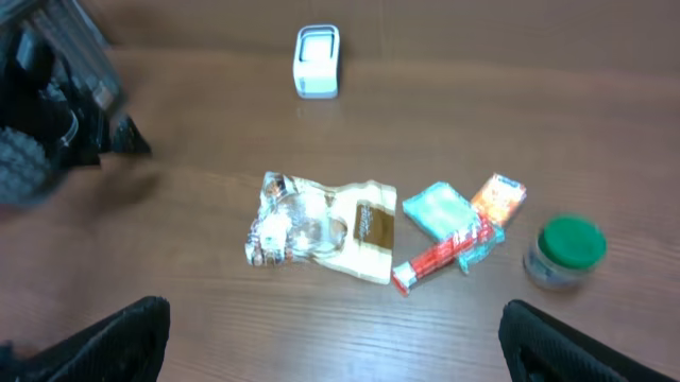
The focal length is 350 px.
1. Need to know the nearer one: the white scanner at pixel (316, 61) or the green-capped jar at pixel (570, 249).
the green-capped jar
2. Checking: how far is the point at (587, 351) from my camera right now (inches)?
around 2.5in
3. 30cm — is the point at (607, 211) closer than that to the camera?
no
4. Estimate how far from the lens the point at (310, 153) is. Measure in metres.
around 0.647m
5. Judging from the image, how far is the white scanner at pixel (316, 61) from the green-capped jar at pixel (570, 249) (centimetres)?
around 54.5cm
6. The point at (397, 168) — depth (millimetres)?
around 599mm
